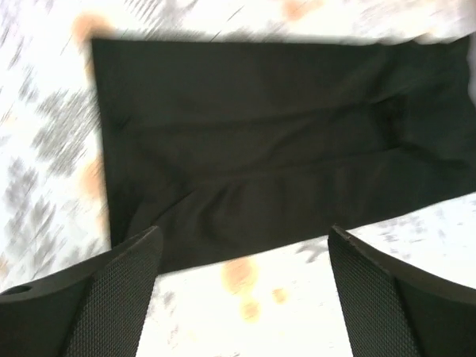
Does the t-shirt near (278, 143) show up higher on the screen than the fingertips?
yes
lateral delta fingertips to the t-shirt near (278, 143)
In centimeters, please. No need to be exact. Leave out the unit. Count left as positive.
-4
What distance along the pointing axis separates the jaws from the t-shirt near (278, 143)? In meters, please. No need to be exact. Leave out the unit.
0.19
